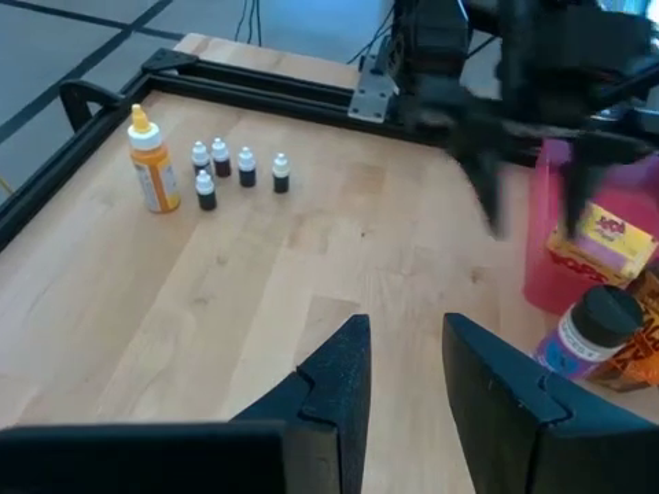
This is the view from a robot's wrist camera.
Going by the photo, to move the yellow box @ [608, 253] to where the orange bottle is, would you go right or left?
left
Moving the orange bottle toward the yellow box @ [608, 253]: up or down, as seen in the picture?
down
